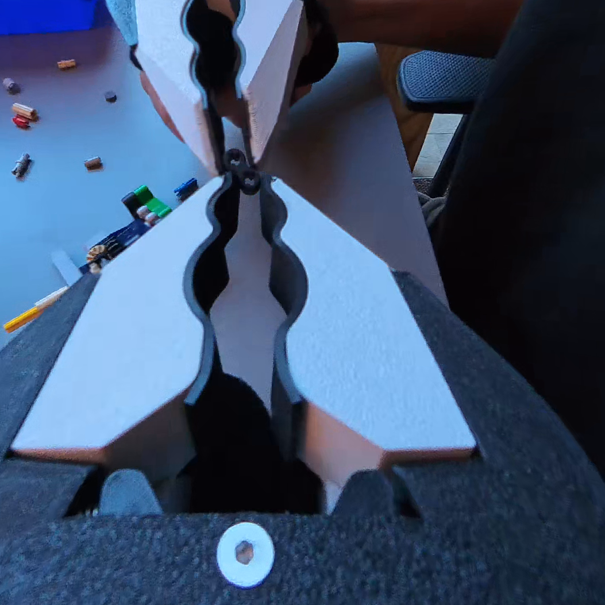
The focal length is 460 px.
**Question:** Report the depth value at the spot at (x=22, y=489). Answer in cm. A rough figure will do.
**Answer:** 6 cm.

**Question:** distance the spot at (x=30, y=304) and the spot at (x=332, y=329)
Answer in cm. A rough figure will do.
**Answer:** 20 cm.

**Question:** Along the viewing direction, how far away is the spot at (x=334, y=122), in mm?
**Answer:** 298 mm.

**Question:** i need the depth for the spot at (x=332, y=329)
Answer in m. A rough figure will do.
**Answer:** 0.09 m.

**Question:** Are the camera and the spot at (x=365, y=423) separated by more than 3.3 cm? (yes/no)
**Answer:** Yes.

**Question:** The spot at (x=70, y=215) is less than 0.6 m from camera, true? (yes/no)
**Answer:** Yes.

